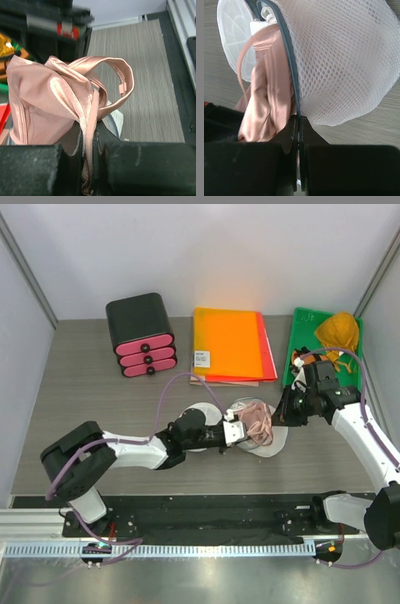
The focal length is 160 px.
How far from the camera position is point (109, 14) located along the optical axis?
55.9 cm

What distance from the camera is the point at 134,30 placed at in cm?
46.0

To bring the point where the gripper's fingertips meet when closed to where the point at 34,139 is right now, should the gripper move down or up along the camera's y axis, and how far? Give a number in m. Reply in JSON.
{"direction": "down", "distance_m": 0.021}

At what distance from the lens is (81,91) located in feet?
0.391

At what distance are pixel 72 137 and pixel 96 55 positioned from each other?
0.376 m

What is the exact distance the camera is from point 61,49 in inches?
6.79

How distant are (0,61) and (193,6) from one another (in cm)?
57.3

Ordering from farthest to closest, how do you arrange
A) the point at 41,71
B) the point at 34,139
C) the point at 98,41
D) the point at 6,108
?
the point at 98,41 > the point at 6,108 > the point at 34,139 > the point at 41,71

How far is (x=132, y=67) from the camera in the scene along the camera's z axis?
0.384 m

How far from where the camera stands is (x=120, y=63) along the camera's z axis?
148 mm

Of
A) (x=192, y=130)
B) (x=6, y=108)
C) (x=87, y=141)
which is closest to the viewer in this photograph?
(x=87, y=141)

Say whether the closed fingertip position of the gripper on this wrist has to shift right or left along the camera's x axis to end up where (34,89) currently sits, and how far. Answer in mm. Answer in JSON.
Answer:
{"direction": "left", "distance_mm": 47}

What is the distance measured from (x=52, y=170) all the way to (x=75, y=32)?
5.14 inches

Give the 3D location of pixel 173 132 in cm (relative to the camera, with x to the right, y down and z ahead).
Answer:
(13.1, 6.1, 28.0)

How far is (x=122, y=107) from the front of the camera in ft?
1.083

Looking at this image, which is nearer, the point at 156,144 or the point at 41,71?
the point at 156,144

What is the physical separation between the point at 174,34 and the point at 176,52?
0.070 m

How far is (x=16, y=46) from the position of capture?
1.774 feet

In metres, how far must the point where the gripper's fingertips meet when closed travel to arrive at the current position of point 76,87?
0.039

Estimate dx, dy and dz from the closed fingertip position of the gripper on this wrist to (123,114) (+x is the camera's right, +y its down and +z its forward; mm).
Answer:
(59, 13, 172)

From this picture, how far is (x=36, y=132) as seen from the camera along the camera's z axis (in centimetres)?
15.1

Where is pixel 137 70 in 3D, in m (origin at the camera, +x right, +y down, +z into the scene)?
(0.092, -0.064, 0.376)

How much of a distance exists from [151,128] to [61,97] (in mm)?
224

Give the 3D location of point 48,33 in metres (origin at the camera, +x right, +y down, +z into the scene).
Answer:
(-0.045, -0.059, 0.144)

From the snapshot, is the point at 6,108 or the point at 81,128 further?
the point at 6,108

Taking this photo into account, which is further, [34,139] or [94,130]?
[34,139]

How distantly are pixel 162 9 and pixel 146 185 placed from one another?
614 millimetres
